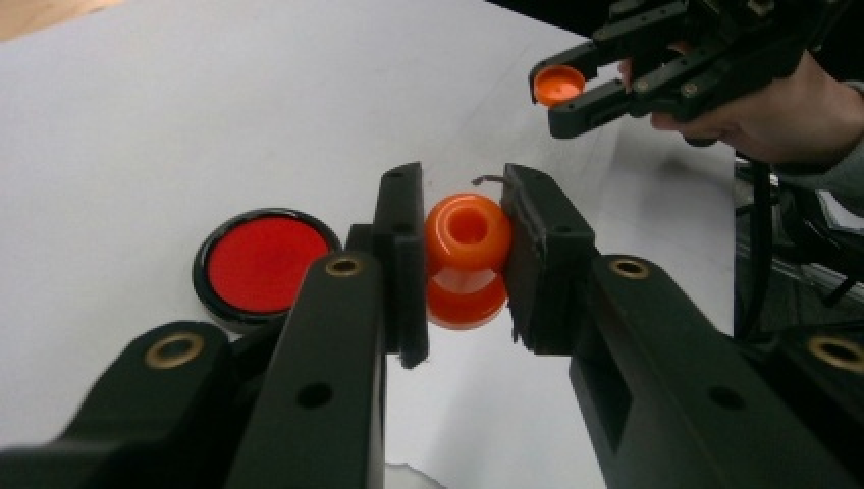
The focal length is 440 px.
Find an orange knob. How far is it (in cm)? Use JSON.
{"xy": [465, 221], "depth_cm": 9.8}
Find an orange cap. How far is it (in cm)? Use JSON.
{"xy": [559, 80], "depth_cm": 24.4}
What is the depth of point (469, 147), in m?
0.31
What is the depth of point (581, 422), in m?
0.20
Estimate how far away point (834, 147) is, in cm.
25.6
